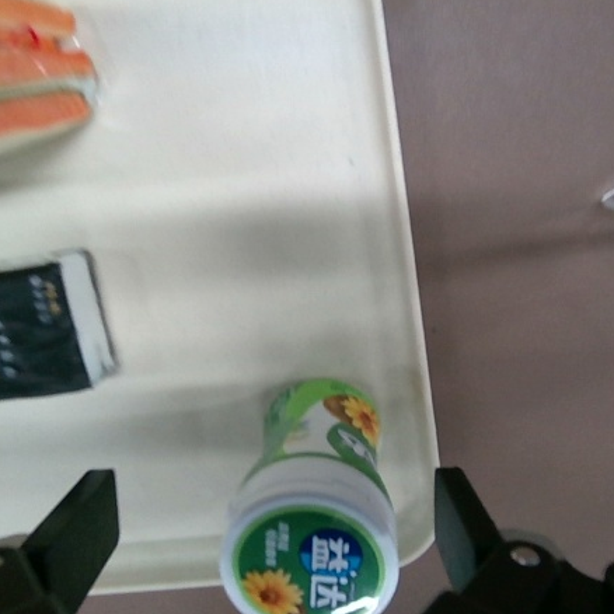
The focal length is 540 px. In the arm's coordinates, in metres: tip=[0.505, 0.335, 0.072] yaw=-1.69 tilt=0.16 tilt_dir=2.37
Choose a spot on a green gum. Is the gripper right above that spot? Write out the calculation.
Green gum: at (314, 512)
Spot straight below the gripper: (282, 466)
Offset right in the picture ≈ 0.010 m
Offset up in the picture ≈ -0.008 m
Picture right, in the arm's axes = (cos(yaw), sin(yaw)) = (cos(-1.69), sin(-1.69)) = (-0.119, -0.993)
Picture up, in the arm's axes = (-sin(yaw), cos(yaw)) = (0.993, -0.119)
Move = offset right × picture right + offset up × picture up = 0.010 × (-0.119, -0.993) + (-0.008) × (0.993, -0.119) = (-0.009, -0.009) m
Goal = tip + move = (0.505, 0.335) + (-0.009, -0.009) = (0.496, 0.326) m
Distance to move = √((-0.009)² + (-0.009)²) = 0.013 m
Lined up (within 0.02 m)? 0.013 < 0.02, so yes
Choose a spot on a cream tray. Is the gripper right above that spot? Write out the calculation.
Cream tray: at (281, 163)
Spot straight below the gripper: (282, 466)
Offset right in the picture ≈ -0.010 m
Offset up in the picture ≈ 0.085 m
Picture right, in the arm's axes = (cos(yaw), sin(yaw)) = (cos(-1.69), sin(-1.69)) = (-0.119, -0.993)
Picture up, in the arm's axes = (-sin(yaw), cos(yaw)) = (0.993, -0.119)
Move = offset right × picture right + offset up × picture up = -0.010 × (-0.119, -0.993) + 0.085 × (0.993, -0.119) = (0.086, 0.000) m
Goal = tip + move = (0.505, 0.335) + (0.086, 0.000) = (0.591, 0.335) m
Distance to move = √(0.086² + 0.000²) = 0.086 m
Lined up (within 0.02 m)? 0.086 ≥ 0.02, so no
